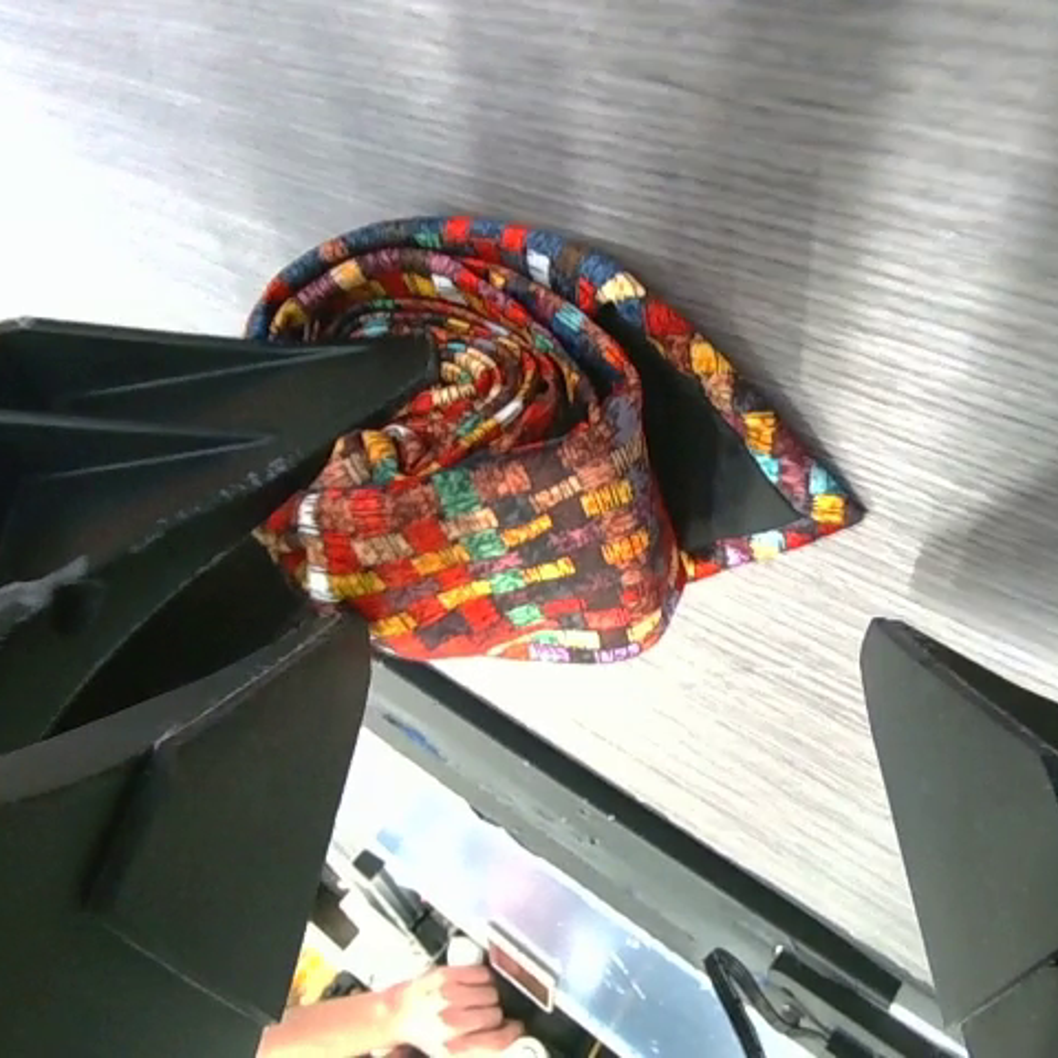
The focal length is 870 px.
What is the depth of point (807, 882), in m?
0.275
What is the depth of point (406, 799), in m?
0.591
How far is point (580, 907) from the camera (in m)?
0.476
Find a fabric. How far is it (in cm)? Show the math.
Location: (499, 523)
Opposite edges: (348, 603), (667, 304)
Size in the image = sqrt((667 - 348)**2 + (603 - 304)**2) = 437 px
True size ~ 7.5 cm
Depth = focal length * true size / size in the image = 870 * 7.5 / 437 = 14.9 cm
